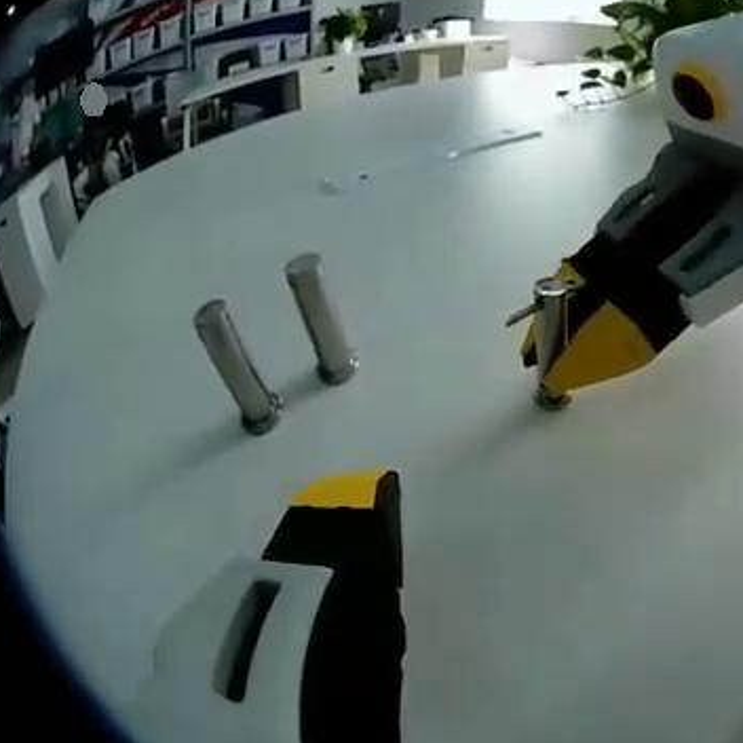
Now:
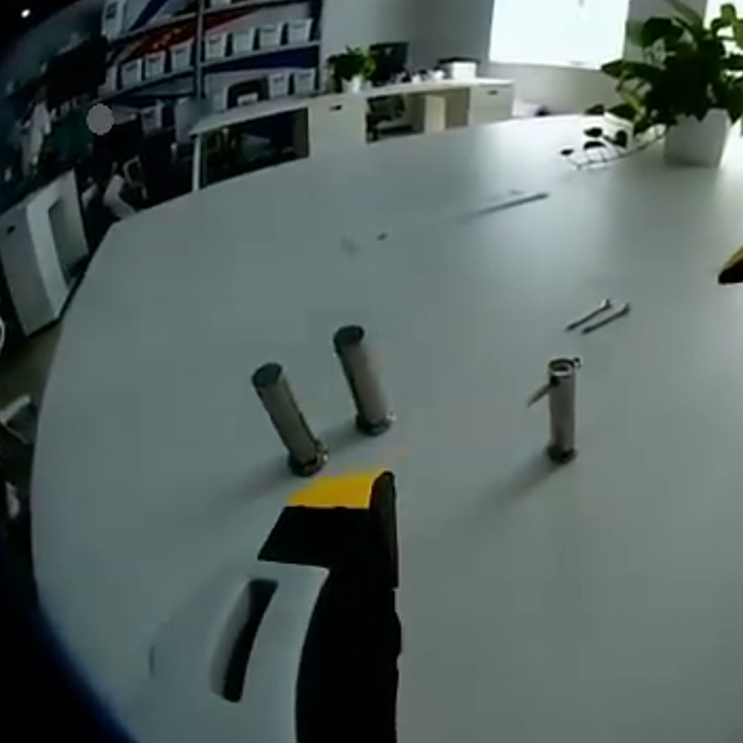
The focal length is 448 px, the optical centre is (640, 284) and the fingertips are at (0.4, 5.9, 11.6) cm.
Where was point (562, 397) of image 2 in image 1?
[550, 326]
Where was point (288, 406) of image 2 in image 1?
[234, 350]
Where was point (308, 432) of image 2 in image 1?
[259, 382]
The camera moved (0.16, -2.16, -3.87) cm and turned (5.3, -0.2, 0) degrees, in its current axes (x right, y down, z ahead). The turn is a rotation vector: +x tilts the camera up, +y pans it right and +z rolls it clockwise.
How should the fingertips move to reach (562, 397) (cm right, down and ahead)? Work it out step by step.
Match in image 1: (550, 326)
Lens distortion: too large to triangulate
Depth by eye ~ 21.2 cm
Right of the camera ~ -3.8 cm
Down from the camera ~ 5.5 cm
From the fingertips = (right, down, depth) - fingertips = (-3.8, 5.5, 21.2) - (0.4, 5.9, 11.6) = (-4.2, -0.4, 9.6) cm
Between the fingers? no
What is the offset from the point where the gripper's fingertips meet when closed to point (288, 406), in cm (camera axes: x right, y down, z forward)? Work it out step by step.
Match in image 1: (234, 350)
Lens distortion: too large to triangulate
Depth by eye ~ 17.0 cm
Right of the camera ~ -18.0 cm
Down from the camera ~ 6.2 cm
From the fingertips = (right, down, depth) - fingertips = (-18.0, 6.2, 17.0) - (0.4, 5.9, 11.6) = (-18.4, 0.3, 5.4) cm
Between the fingers? no
